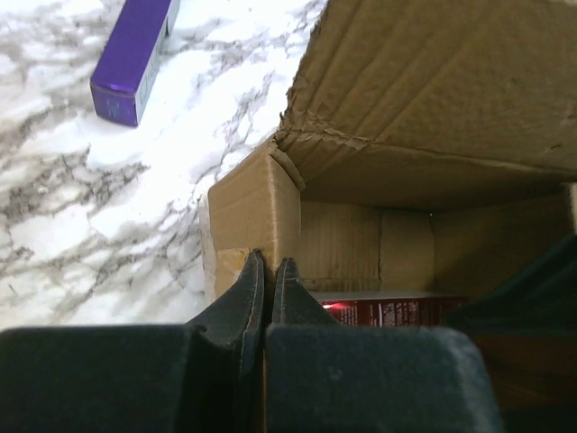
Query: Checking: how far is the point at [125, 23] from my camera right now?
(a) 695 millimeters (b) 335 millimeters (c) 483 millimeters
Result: b
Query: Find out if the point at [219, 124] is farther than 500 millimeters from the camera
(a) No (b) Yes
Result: a
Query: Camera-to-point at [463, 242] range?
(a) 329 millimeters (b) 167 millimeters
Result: a
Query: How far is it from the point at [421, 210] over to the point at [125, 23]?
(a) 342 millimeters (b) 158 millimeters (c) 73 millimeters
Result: a
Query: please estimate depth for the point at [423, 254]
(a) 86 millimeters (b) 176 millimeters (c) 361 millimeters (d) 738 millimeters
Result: c
